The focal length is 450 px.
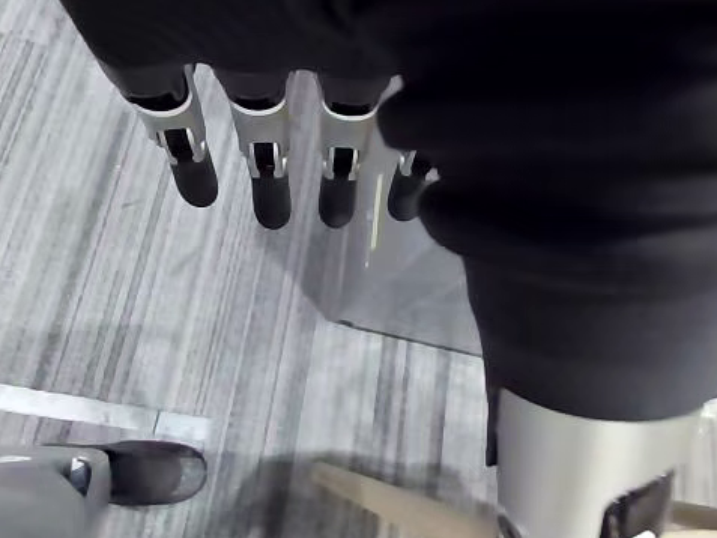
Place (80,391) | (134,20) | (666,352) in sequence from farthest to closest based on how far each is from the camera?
(80,391), (134,20), (666,352)

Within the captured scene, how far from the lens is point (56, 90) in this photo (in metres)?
0.600

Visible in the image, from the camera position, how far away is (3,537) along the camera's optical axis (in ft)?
0.720

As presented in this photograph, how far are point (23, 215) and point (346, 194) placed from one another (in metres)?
0.541

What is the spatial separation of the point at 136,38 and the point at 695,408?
114 millimetres

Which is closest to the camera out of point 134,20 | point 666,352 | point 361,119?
point 666,352

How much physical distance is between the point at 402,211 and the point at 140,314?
46.6 centimetres

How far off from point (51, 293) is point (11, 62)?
0.318 m

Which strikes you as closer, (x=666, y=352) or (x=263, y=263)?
(x=666, y=352)

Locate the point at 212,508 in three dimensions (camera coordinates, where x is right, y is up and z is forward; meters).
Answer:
(-0.166, -0.273, 0.510)

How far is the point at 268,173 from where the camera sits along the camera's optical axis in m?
0.173

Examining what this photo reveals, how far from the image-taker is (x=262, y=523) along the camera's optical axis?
0.518m

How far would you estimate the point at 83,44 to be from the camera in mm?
628

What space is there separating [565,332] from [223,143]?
630 millimetres

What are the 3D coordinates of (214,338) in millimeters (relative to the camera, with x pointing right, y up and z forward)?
(-177, -86, 555)

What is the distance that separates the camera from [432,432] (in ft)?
1.922

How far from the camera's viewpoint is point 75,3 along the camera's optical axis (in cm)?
8.1

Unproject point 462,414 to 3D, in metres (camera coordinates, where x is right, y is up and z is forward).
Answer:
(0.139, -0.194, 0.600)

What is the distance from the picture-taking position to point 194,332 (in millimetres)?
552

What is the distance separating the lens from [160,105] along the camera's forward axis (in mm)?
131

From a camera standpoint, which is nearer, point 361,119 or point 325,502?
point 361,119

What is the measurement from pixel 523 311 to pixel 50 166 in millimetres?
663

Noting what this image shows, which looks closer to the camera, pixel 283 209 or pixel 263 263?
pixel 283 209
